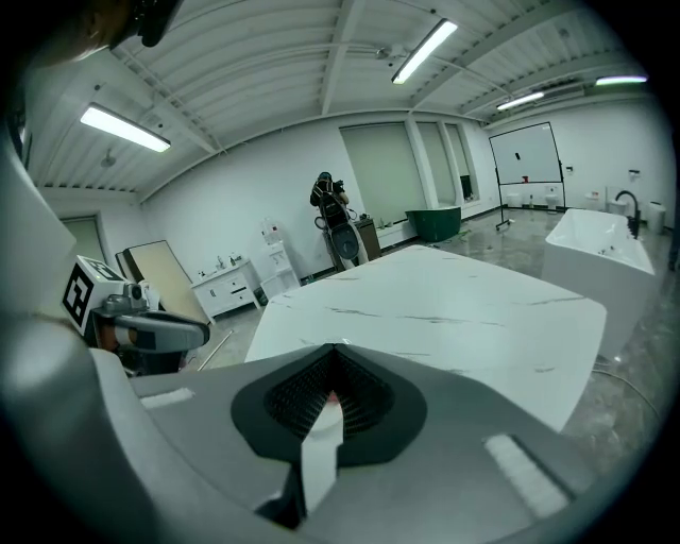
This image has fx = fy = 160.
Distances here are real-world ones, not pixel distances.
(1) I want to know how far point column 330, row 131 is from point column 448, row 168.
Solution: The distance from point column 330, row 131 to point column 448, row 168 is 2.94 m.
(2) Point column 414, row 315 and point column 448, row 168: which of them is farther from the lens?
Solution: Out of point column 414, row 315 and point column 448, row 168, the one further from the camera is point column 448, row 168.
(3) Tell me the depth offset from point column 347, row 273 to point column 374, row 247.
Solution: Measured from the camera, point column 374, row 247 sits behind point column 347, row 273 by 1.91 m.
(4) At what distance from the camera does point column 198, row 254 appear?
Solution: The depth at point column 198, row 254 is 2.47 m.
(5) If I'm looking through this camera, how far away is point column 222, row 155?
Solution: Point column 222, row 155 has a depth from the camera of 2.12 m.
(6) Estimate depth: point column 330, row 131.
Solution: Measured from the camera, point column 330, row 131 is 2.40 m away.
(7) Now find how far point column 222, row 155 is from point column 198, row 254.
Solution: Point column 222, row 155 lies at a distance from point column 198, row 254 of about 1.87 m.
